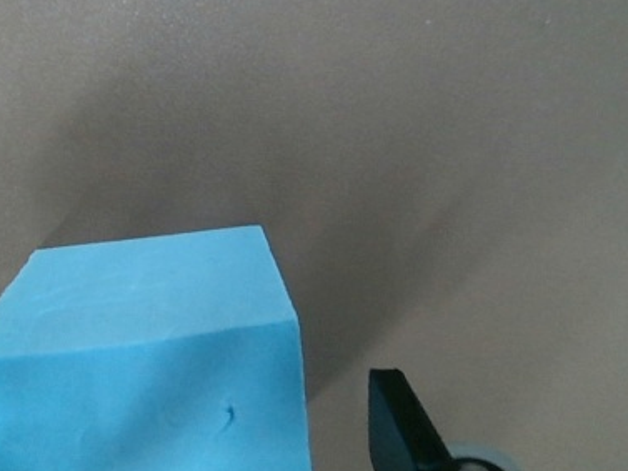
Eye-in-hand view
Query: How far must the end effector travel sideways and vertically to aim directly at the light blue block (centimeters)? Tell me briefly.
Result: Shift 0.5 cm to the left and 2.8 cm up.
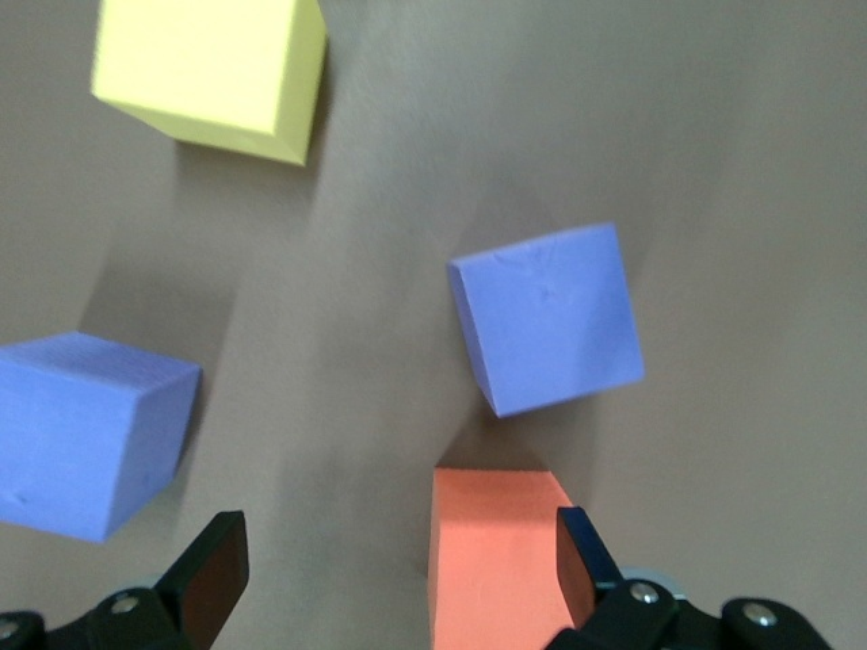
Query: How far must the end effector travel sideways and vertically to aim directly at the orange block at pixel <495, 596> (centimeters)? Tell me briefly.
Result: Shift 3.5 cm to the right and 5.4 cm down.
